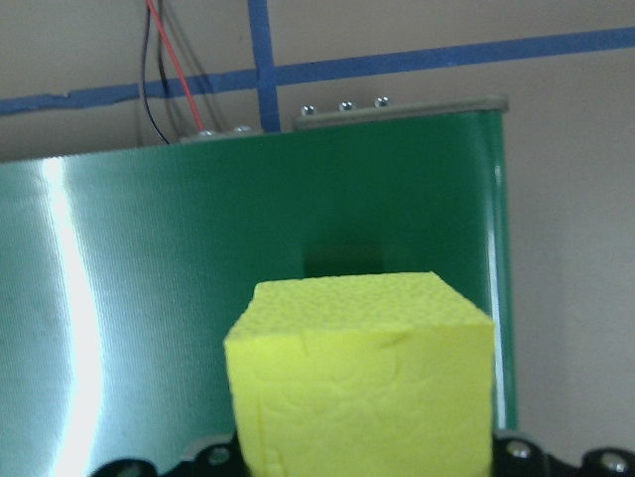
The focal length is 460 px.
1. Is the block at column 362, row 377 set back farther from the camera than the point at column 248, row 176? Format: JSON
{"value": false}
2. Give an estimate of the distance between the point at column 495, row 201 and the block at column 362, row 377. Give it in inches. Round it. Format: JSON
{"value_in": 4}
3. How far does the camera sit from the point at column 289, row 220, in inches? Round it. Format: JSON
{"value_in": 7}
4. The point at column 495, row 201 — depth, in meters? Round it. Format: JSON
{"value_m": 0.17}
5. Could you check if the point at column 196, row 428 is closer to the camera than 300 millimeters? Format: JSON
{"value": true}
